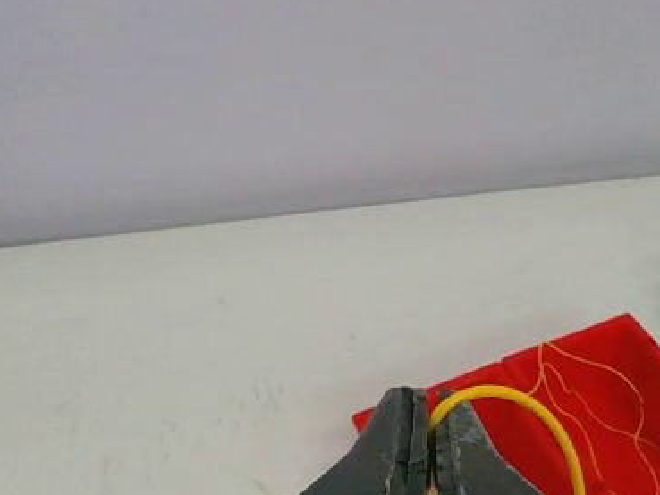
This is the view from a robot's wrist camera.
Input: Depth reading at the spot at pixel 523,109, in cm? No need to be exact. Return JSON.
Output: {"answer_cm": 79}
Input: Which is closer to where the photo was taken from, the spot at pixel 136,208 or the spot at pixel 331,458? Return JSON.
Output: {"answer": "spot at pixel 331,458"}
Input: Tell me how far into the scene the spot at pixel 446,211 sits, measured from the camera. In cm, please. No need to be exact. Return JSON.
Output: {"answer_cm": 82}
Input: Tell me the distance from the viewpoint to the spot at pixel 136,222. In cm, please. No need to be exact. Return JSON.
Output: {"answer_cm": 84}
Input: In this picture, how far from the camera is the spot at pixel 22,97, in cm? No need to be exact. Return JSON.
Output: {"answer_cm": 74}
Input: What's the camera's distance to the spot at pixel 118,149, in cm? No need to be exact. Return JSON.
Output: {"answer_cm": 78}
